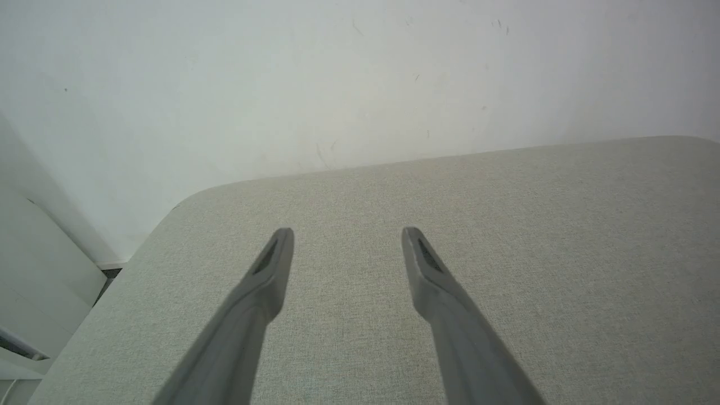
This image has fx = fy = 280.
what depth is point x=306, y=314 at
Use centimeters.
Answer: It's about 27.2 centimeters away.
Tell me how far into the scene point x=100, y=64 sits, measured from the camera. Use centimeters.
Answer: Close to 53.3 centimeters.
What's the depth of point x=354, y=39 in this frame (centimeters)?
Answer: About 52.6 centimeters.
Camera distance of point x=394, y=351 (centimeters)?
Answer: Its depth is about 23.6 centimeters.
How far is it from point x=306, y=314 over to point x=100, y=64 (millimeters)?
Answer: Around 661 millimeters, point to point.
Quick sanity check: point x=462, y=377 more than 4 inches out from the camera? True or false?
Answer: False.
